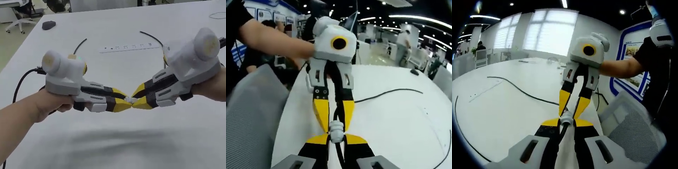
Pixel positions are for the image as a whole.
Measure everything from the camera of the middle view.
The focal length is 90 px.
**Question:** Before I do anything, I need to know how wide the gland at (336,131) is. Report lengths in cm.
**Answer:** 1.9 centimeters

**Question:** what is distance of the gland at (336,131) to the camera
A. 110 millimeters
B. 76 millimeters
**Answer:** A

